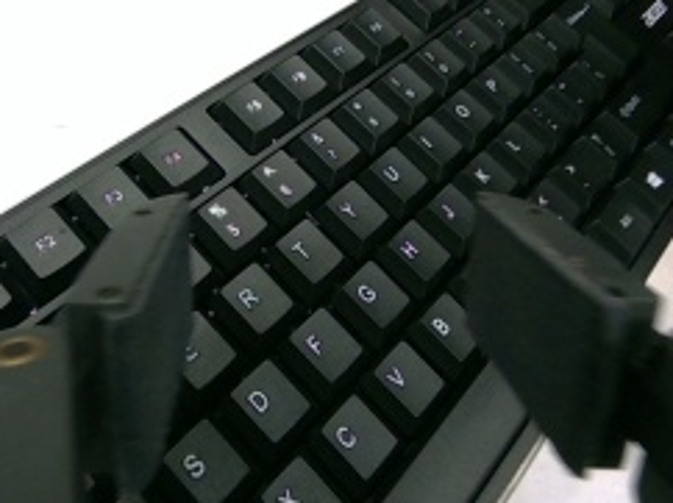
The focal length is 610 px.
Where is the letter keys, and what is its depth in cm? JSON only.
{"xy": [379, 295], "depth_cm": 15.1}
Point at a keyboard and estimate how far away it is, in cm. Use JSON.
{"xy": [657, 15], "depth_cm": 25.1}
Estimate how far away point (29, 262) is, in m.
0.13
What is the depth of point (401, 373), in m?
0.14
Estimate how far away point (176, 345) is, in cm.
8.7
